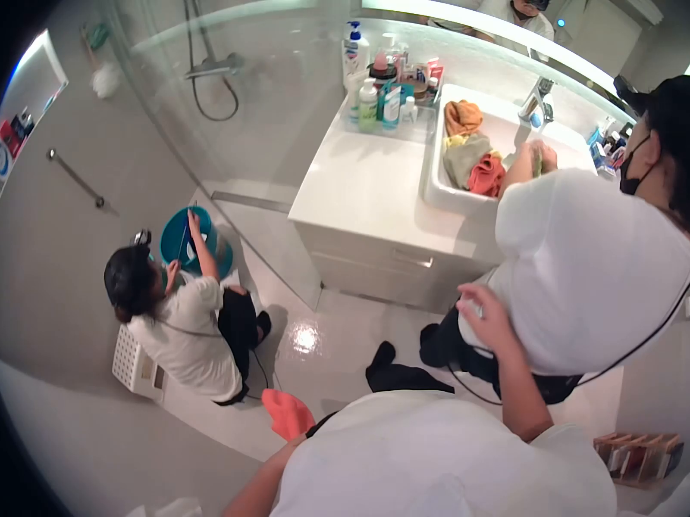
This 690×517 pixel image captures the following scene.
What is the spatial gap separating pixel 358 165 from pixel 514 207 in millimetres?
439

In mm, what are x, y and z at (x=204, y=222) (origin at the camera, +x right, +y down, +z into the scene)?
(-705, -170, 1172)

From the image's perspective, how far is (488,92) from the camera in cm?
68.1

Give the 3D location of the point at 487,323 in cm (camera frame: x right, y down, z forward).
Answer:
(21.7, 10.4, 35.9)

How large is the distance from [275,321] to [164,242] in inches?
29.86

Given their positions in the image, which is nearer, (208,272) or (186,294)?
(186,294)

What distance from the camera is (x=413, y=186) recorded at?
636 mm

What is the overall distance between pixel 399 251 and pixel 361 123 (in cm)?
39.0

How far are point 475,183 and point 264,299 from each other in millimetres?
1206

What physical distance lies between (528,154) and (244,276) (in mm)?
1475

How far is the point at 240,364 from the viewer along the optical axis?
102.9cm

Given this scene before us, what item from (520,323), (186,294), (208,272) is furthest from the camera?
(208,272)

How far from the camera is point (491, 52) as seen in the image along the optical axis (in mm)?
539

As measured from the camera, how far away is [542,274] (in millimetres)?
259

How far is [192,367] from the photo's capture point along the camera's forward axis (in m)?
0.81

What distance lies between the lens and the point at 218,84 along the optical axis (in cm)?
88.6

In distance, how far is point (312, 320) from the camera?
1.32 meters

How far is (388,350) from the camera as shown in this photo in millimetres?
1213

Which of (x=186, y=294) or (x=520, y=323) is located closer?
(x=520, y=323)

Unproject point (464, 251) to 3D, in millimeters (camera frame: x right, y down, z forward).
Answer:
(275, -14, 567)

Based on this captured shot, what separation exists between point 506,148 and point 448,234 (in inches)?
17.21

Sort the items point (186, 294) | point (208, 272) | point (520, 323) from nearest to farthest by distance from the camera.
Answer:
point (520, 323)
point (186, 294)
point (208, 272)
